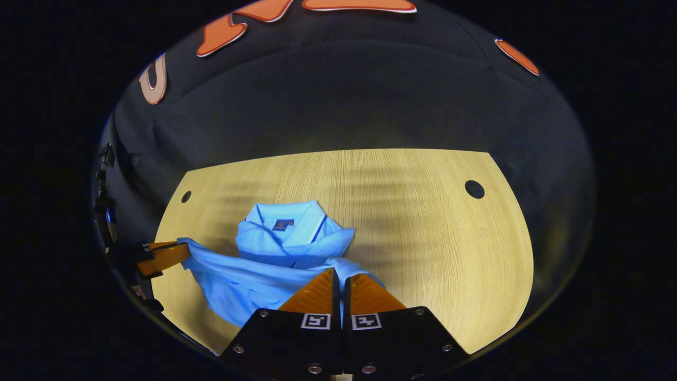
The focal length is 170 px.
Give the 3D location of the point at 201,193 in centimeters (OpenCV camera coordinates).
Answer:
(-43.9, -0.5, 40.8)

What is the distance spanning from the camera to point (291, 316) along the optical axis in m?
0.063

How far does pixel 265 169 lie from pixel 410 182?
1.225 feet

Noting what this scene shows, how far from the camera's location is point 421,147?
0.392m

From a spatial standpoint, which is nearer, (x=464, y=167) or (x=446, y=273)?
(x=446, y=273)

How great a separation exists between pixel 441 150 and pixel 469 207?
21.1cm

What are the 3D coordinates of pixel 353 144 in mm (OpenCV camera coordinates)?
(35, -142, 404)

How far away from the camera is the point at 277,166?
43.1 centimetres

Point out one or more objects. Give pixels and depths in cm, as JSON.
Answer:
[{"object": "shirt", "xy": [275, 254], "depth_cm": 26.8}, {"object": "table", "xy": [433, 238], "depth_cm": 25.9}]

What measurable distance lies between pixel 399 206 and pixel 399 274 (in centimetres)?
14.7

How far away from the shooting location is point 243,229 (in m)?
0.298

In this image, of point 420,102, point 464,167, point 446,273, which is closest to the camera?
point 446,273

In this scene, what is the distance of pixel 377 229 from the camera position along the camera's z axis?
0.947 feet

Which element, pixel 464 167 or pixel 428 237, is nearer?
pixel 428 237

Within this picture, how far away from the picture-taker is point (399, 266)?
0.783 ft

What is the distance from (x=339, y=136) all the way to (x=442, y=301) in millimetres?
434

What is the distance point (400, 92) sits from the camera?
0.238 meters

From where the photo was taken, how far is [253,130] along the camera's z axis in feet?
1.141
